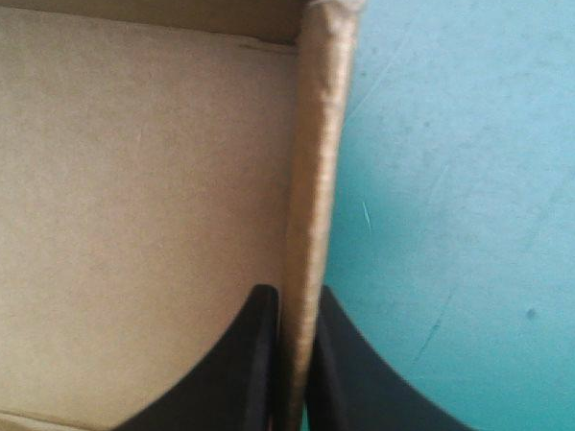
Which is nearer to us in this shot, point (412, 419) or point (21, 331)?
Looks like point (412, 419).
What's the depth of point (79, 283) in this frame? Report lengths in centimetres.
It's roughly 20.1 cm from the lens.
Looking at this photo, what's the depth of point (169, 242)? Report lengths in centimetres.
Roughly 19.3 cm.
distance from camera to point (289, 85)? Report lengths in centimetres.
Its depth is about 17.2 cm.
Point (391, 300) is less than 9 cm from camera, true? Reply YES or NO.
NO
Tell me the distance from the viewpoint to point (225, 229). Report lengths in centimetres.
Estimated at 19.0 cm.
